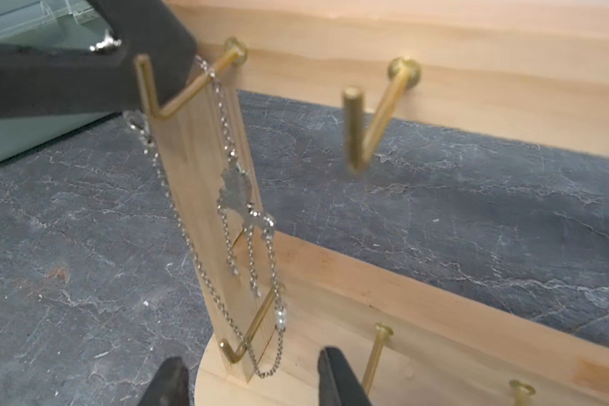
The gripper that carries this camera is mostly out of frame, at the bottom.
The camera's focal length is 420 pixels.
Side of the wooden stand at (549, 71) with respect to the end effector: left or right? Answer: right
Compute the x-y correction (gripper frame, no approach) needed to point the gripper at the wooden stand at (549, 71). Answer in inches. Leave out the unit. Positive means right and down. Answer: 2.0, -2.6
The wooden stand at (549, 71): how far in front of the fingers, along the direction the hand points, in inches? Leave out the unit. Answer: 0.3
